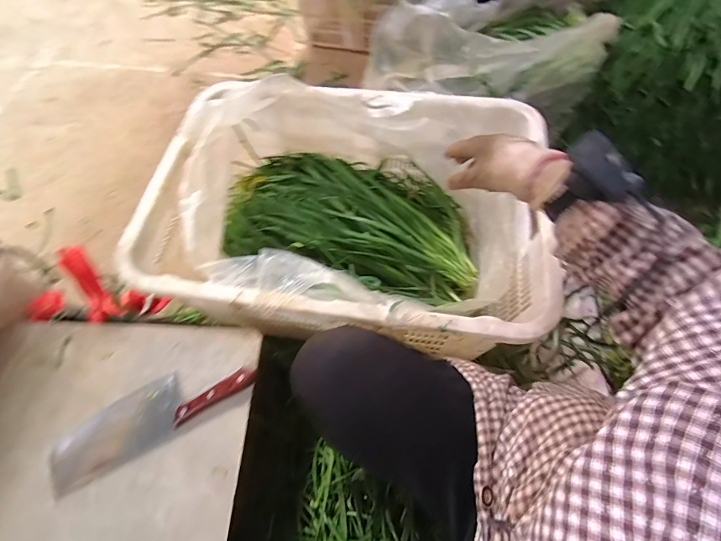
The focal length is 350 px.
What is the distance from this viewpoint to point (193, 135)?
0.64 m

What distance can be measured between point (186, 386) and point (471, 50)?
33.34 inches

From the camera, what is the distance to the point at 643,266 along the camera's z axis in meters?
0.34

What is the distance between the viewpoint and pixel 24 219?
104.5 cm

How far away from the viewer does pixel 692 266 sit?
12.50 inches

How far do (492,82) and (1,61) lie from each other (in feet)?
6.22

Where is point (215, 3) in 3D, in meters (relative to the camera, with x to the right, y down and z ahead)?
(-0.637, -1.172, 1.543)

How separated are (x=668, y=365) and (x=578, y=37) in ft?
2.61

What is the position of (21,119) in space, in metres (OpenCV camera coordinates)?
(-1.218, -0.541, 1.264)

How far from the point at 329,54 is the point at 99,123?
0.88 metres

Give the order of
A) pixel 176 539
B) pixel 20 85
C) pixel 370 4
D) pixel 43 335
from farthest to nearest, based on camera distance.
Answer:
pixel 20 85 → pixel 370 4 → pixel 43 335 → pixel 176 539

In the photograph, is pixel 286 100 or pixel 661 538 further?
pixel 286 100

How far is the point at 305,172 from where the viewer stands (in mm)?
781

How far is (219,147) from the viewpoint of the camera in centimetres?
60.4

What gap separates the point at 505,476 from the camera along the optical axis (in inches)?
14.63

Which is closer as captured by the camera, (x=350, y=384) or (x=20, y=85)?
(x=350, y=384)

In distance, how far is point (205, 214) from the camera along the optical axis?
0.59 metres

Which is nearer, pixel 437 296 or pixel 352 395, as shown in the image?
pixel 352 395

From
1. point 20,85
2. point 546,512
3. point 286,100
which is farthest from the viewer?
point 20,85

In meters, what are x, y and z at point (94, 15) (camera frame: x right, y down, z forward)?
(-1.180, -1.128, 1.559)

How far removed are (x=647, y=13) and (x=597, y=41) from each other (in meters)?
0.18

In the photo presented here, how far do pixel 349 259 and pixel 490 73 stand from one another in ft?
1.79

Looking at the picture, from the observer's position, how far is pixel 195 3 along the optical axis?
5.128 ft
